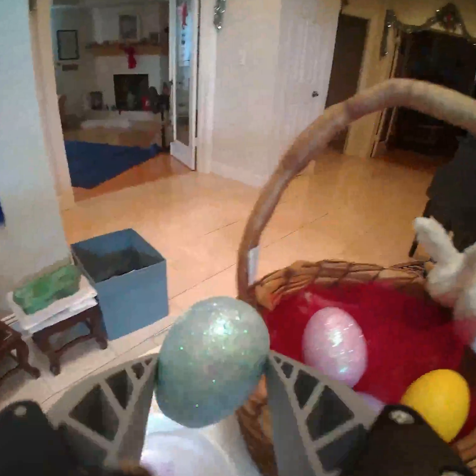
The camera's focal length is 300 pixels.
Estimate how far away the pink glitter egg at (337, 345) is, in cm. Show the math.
True span ≈ 4.3 cm
Edges: (305, 326), (366, 362)
Span in pixels = sqrt((366 - 305)^2 + (362 - 326)^2) = 71 px
Depth = focal length * true span / span in pixels = 300 * 4.3 / 71 = 18.2 cm
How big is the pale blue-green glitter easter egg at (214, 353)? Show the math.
True span ≈ 5.2 cm
Edges: (180, 423), (241, 301)
Span in pixels = sqrt((241 - 180)^2 + (423 - 301)^2) = 136 px
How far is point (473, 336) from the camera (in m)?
0.21
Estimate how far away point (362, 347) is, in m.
0.19
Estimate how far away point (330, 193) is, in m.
3.09
